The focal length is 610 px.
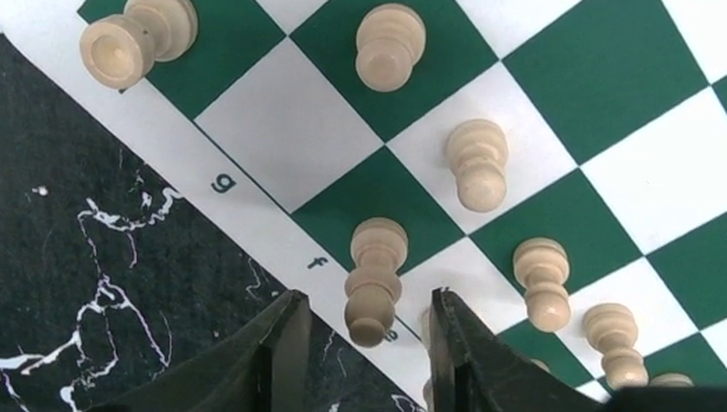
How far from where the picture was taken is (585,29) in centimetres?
14.2

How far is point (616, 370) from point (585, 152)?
0.069 metres

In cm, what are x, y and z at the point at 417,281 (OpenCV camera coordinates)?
(1.7, 2.4, 18.5)

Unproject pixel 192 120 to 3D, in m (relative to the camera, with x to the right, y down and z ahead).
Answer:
(-0.046, -0.023, 0.166)

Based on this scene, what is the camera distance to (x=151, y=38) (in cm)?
13.1

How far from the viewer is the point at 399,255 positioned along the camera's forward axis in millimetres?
169

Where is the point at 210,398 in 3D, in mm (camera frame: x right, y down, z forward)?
(-20, 26, 81)

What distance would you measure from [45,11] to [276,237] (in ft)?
0.272

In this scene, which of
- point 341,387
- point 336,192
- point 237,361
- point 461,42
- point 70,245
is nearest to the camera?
point 237,361

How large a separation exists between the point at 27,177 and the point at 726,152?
0.644 ft

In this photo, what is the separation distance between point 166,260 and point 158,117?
50 millimetres

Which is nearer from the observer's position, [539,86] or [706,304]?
[539,86]

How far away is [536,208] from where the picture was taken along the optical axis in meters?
0.168

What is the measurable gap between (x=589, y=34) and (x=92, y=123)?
0.436ft

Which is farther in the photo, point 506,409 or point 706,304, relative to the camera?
point 706,304

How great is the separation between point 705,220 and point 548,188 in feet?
0.150

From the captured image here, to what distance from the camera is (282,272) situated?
0.190 meters

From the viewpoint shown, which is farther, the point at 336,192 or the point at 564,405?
the point at 336,192

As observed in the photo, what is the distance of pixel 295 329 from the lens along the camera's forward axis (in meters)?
0.136

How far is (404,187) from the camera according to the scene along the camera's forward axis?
16.9 centimetres

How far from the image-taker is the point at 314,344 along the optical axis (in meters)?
0.205

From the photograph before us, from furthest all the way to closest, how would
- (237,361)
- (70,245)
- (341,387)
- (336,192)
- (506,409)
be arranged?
(341,387) > (70,245) > (336,192) > (237,361) > (506,409)

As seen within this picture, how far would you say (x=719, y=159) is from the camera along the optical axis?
154 millimetres
